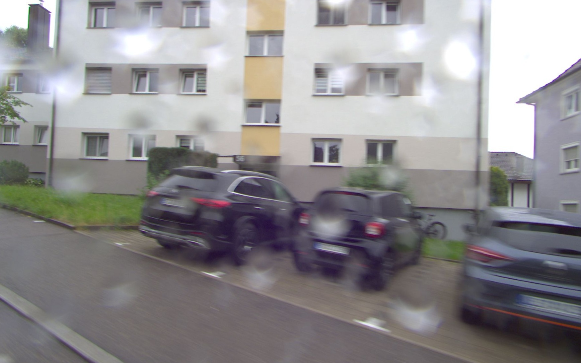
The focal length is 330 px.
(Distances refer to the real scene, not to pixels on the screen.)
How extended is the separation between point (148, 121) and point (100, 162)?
2.68 m

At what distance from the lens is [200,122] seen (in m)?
13.9

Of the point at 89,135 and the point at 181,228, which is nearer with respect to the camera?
the point at 181,228

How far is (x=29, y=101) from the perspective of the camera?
18.1 metres

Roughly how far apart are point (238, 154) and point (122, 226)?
21.3ft

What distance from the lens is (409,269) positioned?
260 inches

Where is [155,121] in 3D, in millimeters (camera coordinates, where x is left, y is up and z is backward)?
(5664, 2415, -14114)

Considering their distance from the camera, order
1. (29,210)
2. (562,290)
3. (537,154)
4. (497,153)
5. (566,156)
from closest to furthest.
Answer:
(562,290)
(29,210)
(566,156)
(537,154)
(497,153)

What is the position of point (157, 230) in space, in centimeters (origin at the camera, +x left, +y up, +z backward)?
(213, -76, -530)

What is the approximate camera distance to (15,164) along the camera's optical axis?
48.9ft

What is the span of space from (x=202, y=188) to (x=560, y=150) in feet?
64.9

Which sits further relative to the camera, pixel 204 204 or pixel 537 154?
pixel 537 154

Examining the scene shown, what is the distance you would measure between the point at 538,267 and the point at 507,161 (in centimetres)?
3976

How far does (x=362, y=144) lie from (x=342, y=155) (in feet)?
2.92

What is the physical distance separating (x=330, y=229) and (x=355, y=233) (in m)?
0.41

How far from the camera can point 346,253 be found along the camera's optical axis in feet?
16.4

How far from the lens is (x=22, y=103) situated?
16.6 m

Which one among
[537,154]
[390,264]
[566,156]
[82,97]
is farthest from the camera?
[537,154]

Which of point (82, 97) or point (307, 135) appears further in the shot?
point (82, 97)

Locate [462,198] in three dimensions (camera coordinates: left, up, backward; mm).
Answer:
(-6587, -636, -12508)

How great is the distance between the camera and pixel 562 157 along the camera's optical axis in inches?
676

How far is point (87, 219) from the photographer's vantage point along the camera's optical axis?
7469mm

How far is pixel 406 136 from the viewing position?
12.9 metres
